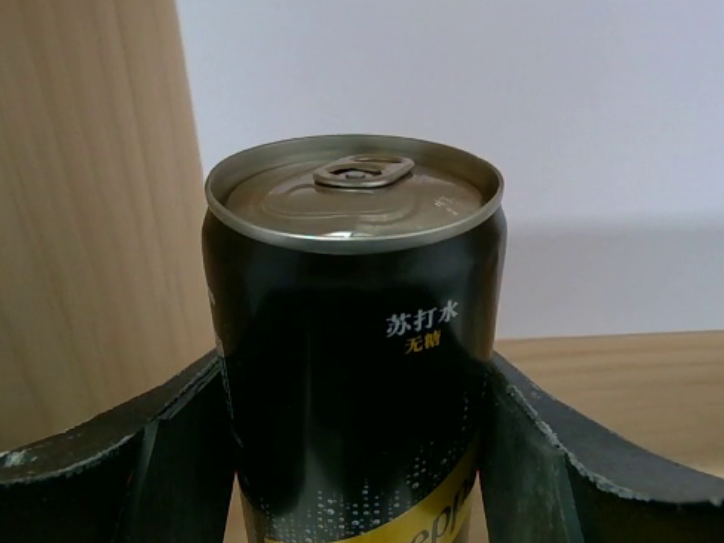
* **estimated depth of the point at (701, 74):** 27.1 cm
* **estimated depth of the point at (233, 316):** 9.4 cm
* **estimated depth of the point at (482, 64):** 26.7 cm
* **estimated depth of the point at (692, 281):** 32.5 cm
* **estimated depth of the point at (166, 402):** 10.1 cm
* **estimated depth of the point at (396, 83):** 27.1 cm
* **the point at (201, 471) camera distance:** 10.8 cm
